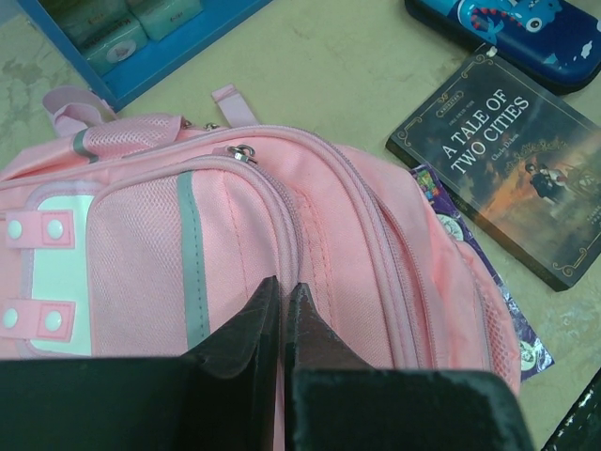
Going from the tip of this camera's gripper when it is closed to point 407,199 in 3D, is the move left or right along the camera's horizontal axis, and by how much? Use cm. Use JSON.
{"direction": "right", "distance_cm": 6.8}

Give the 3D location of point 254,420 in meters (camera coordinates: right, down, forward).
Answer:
(-0.009, 0.032, 0.061)

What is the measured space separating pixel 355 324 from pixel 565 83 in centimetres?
36.0

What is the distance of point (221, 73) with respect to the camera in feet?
1.319

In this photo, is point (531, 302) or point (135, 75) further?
point (135, 75)

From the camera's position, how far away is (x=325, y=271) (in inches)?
6.32

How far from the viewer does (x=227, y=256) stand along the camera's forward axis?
16.1 cm

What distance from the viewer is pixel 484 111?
35.8 cm

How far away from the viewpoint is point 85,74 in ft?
1.108

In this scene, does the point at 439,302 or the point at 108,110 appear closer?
the point at 439,302

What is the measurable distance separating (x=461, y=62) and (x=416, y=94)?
6.8cm

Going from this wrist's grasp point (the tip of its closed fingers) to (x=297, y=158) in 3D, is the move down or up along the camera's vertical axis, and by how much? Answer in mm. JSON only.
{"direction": "up", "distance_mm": 59}

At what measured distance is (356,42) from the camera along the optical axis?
1.353 ft

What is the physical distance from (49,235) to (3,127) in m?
0.295

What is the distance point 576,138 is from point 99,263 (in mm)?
410

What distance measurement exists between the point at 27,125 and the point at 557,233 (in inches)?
21.19

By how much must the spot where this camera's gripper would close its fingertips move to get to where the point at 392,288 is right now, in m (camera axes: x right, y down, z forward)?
(0.044, 0.001, 0.005)

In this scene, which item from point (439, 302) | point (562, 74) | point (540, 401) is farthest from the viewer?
point (562, 74)

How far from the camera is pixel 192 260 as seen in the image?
0.162 metres

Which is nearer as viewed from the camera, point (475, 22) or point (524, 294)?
point (524, 294)

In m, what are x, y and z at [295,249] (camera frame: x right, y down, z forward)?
(-0.005, 0.008, 0.147)

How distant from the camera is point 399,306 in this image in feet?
0.500

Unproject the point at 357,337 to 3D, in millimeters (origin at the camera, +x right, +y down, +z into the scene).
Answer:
(22, 47, 156)

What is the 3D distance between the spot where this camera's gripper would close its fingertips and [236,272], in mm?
26

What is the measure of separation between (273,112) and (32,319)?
283mm

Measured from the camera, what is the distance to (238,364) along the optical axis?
69 mm

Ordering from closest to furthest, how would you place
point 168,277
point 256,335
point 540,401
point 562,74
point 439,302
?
point 256,335
point 168,277
point 439,302
point 540,401
point 562,74
